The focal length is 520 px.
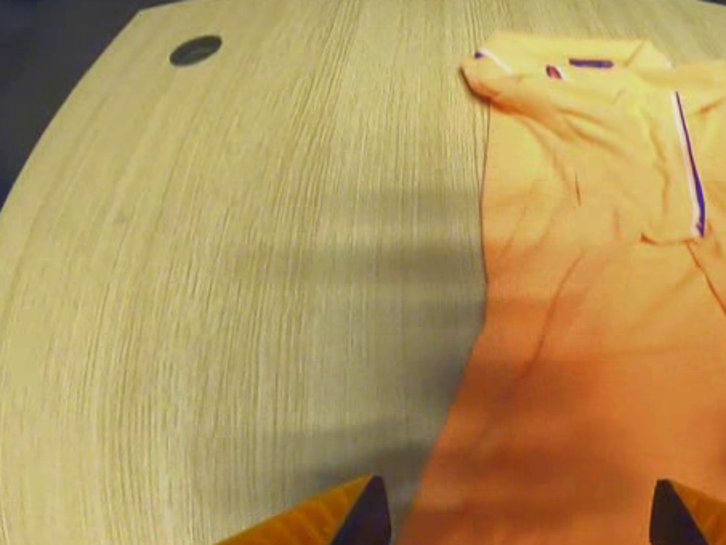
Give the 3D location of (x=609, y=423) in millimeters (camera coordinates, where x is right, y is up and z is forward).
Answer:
(126, -93, 236)

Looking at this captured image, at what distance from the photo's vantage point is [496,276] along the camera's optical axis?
296 mm

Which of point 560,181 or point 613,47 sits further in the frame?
point 613,47

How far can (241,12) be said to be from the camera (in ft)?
1.74

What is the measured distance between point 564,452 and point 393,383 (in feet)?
0.33

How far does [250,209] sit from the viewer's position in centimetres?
35.6

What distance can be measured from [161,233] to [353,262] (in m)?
0.15

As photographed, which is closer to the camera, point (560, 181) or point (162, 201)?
point (560, 181)

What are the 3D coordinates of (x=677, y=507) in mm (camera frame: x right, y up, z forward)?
(83, -78, 111)

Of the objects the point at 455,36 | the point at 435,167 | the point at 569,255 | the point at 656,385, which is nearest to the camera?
the point at 656,385

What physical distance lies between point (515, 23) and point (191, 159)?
0.35 metres

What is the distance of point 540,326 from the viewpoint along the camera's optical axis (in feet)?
0.90

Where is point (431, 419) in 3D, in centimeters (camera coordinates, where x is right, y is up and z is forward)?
(3.3, -8.8, 26.0)

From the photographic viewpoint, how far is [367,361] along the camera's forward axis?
284 millimetres

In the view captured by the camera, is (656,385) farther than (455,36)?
No

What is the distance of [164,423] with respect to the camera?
28.2 cm

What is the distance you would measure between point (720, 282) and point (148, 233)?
39.8 cm

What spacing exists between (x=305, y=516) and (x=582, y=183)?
29.0 centimetres

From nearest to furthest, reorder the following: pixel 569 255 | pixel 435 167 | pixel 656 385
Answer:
pixel 656 385, pixel 569 255, pixel 435 167

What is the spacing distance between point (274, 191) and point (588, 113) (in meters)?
0.24

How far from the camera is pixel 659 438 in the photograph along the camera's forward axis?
0.739 feet

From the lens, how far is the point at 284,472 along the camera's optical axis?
25.8 cm

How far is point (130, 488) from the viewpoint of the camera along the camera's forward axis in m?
0.26
